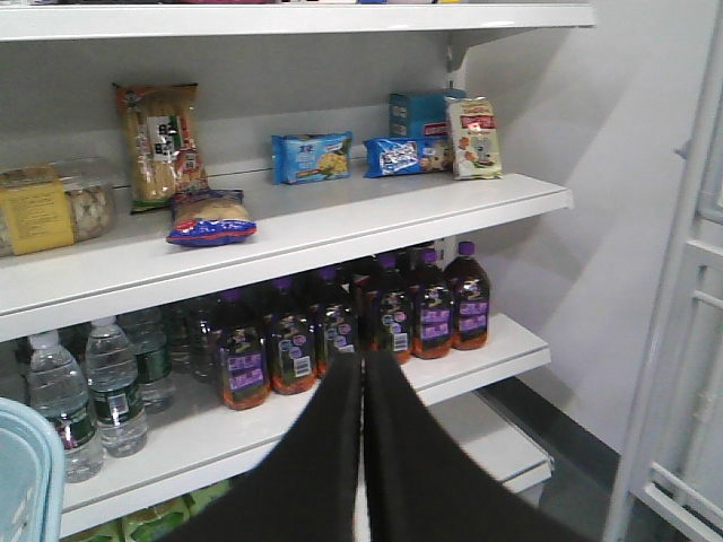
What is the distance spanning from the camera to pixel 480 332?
1.02 metres

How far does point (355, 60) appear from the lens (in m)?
1.07

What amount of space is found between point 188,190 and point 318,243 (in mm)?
286

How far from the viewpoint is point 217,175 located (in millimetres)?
1019

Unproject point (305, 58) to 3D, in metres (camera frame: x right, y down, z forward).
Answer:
(-0.103, -0.362, 1.022)

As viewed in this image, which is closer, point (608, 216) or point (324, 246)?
point (324, 246)

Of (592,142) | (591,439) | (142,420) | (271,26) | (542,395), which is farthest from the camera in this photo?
(542,395)

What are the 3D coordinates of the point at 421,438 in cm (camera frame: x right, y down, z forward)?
(0.9, 2.7, 8.2)

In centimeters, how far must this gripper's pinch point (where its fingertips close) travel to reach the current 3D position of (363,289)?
86.7

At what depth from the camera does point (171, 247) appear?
749 mm

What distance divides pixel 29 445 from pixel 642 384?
0.68m

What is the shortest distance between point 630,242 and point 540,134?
0.31 metres

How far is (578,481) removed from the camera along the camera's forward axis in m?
1.25

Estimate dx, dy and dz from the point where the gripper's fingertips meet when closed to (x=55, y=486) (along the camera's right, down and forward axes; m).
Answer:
(-0.155, 0.086, 0.164)

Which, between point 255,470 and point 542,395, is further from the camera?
point 542,395

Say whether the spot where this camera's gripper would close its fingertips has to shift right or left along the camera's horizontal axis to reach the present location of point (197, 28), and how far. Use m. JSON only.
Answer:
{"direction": "left", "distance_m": 0.172}

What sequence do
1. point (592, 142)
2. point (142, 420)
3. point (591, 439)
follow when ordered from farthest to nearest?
point (591, 439) > point (592, 142) > point (142, 420)

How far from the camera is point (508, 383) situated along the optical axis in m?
1.46

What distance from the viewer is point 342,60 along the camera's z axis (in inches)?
41.66

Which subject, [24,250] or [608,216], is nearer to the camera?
[24,250]

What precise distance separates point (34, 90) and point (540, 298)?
109.0 centimetres

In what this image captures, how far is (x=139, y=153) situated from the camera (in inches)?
34.51

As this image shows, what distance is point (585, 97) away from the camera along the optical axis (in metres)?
1.11

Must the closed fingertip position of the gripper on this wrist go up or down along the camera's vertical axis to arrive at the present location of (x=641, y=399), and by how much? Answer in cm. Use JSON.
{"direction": "down", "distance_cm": 15.4}

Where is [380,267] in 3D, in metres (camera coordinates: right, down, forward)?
(0.033, 0.020, 1.000)

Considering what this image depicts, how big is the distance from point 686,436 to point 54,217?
109.1cm

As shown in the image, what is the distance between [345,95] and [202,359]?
56.0 cm
